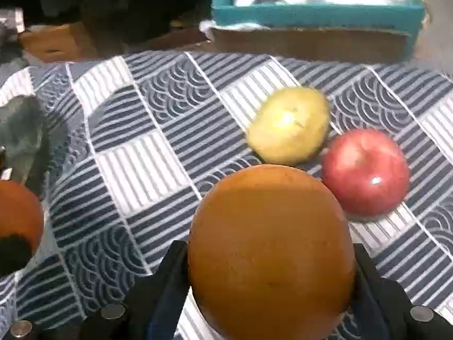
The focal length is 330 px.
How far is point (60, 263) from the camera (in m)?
0.244
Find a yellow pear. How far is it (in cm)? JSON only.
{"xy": [287, 132], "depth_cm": 25.7}
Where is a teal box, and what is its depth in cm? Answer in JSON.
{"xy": [404, 18], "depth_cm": 44.6}
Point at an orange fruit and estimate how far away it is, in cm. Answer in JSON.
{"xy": [269, 251], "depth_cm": 8.3}
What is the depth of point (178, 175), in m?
0.300
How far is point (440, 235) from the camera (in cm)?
25.3
